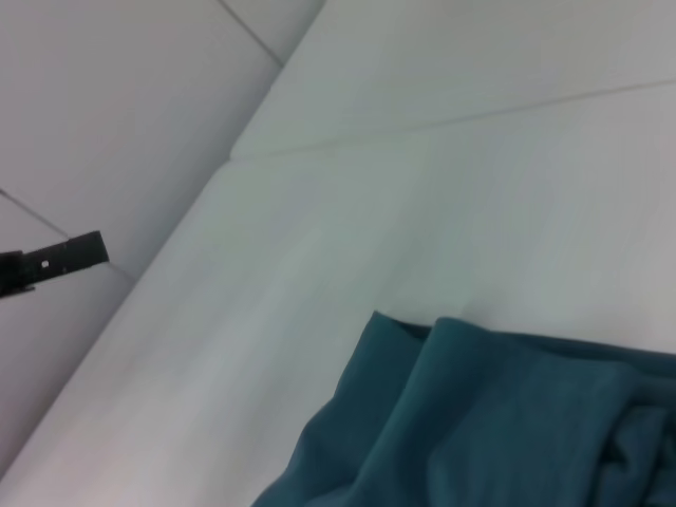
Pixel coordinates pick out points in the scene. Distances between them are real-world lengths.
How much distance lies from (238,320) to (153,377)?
0.406 feet

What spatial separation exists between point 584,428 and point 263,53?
816mm

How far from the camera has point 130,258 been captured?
905 millimetres

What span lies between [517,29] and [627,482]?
43.0 centimetres

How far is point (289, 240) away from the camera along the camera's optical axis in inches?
24.87

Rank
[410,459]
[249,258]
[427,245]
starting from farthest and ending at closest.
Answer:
[249,258]
[427,245]
[410,459]

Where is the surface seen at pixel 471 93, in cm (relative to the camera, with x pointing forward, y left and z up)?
(56.4, -11.2, 14.3)

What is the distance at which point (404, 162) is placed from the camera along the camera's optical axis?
574 mm

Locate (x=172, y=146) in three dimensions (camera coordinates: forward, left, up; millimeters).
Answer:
(914, 244, 156)

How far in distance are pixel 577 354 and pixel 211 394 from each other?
0.34 metres

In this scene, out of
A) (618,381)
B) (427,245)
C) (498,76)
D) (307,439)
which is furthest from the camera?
(498,76)

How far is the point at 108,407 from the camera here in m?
0.69

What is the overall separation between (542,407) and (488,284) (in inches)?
4.48

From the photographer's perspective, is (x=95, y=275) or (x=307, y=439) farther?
(x=95, y=275)

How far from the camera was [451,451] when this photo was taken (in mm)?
340

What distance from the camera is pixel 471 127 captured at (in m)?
0.53

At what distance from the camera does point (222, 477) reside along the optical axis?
0.48m

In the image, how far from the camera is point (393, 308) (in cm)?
46.3

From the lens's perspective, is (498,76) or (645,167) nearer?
(645,167)

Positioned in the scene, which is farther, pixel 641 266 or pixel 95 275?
pixel 95 275

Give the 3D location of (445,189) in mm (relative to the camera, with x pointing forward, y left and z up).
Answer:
(506, -80, 53)

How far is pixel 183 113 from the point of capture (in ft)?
3.01

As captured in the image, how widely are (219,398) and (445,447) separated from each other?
0.860 feet
